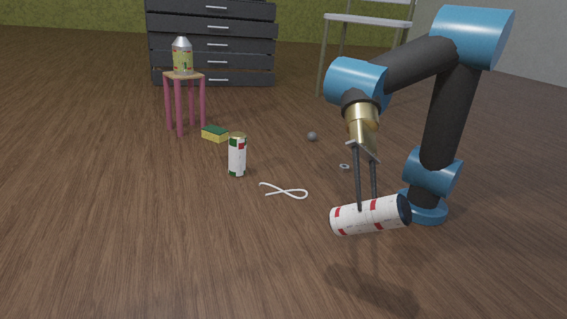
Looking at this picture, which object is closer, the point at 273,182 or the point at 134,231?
the point at 134,231

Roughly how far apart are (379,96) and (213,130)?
27.87 inches

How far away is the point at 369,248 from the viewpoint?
0.728 meters

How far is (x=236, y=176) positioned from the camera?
0.959 meters

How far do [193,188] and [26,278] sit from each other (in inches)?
15.95

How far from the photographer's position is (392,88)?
2.103ft

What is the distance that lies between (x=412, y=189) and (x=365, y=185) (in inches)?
6.64

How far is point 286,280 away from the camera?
62.1cm

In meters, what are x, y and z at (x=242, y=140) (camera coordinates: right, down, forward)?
(-0.119, -0.055, 0.907)

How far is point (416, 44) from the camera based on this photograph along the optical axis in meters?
0.607

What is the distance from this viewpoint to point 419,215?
816mm

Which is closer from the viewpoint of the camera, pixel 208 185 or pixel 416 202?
pixel 416 202

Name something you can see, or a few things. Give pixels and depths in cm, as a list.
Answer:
- bottle (182, 55): 109.0 cm
- can (371, 216): 50.6 cm
- sponge (214, 133): 115.3 cm

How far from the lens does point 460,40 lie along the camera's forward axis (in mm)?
571

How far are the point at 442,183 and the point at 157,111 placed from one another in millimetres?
1189

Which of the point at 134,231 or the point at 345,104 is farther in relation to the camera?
the point at 134,231

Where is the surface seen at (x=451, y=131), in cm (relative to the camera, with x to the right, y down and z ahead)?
(37.8, -6.3, 69.7)

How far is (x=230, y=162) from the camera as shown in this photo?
0.941 m
